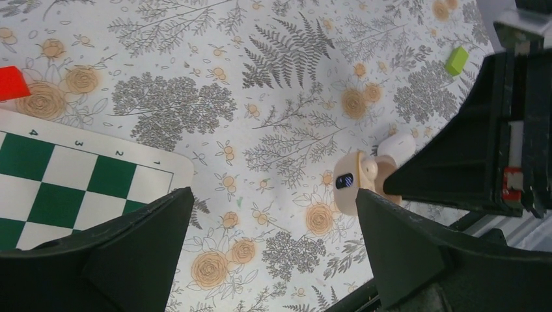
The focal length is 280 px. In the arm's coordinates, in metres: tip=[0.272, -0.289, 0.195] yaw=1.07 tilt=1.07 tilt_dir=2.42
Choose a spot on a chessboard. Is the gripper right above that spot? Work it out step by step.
Chessboard: pixel (81, 175)
Where the gripper would land: (213, 198)
Gap right in the image: about -0.130 m
Gap up in the image: about 0.020 m
Image right, in the arm's axes = (cos(yaw), sin(yaw)) = (cos(1.07), sin(1.07)) = (0.480, 0.877)
Image up, in the arm's axes = (-sin(yaw), cos(yaw)) = (-0.877, 0.480)
Move = gap right * image right + gap up * image up = -0.130 * (0.480, 0.877) + 0.020 * (-0.877, 0.480) = (-0.080, -0.104) m
Target = tip + move = (0.272, -0.289) + (-0.080, -0.104) = (0.192, -0.393) m
Length of the move = sqrt((-0.080)^2 + (-0.104)^2) = 0.131 m
Lined up (within 0.02 m)? 0.131 >= 0.02, so no
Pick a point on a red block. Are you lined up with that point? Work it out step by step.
Red block: pixel (14, 89)
Where the gripper would land: (213, 198)
Gap right in the image: about -0.186 m
Gap up in the image: about 0.096 m
Image right, in the arm's axes = (cos(yaw), sin(yaw)) = (cos(1.07), sin(1.07)) = (0.480, 0.877)
Image up, in the arm's axes = (-sin(yaw), cos(yaw)) = (-0.877, 0.480)
Move = gap right * image right + gap up * image up = -0.186 * (0.480, 0.877) + 0.096 * (-0.877, 0.480) = (-0.173, -0.117) m
Target = tip + move = (0.272, -0.289) + (-0.173, -0.117) = (0.099, -0.406) m
Length of the move = sqrt((-0.173)^2 + (-0.117)^2) = 0.209 m
Lined up (within 0.02 m)? 0.209 >= 0.02, so no
